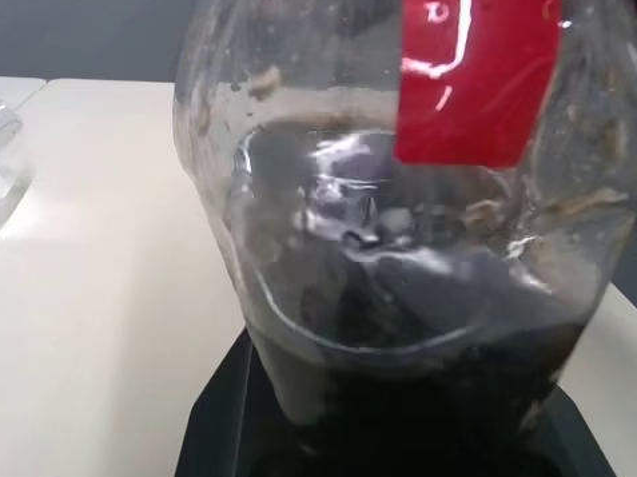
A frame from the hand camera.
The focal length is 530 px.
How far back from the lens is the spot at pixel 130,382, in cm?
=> Around 19.3 cm.
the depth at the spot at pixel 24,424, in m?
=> I'd estimate 0.177 m.
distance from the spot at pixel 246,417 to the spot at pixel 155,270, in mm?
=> Looks like 197 mm.
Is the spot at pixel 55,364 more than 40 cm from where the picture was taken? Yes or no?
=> no
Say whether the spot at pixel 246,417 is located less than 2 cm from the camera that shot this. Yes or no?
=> no
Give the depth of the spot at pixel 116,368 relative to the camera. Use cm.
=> 19.8 cm.
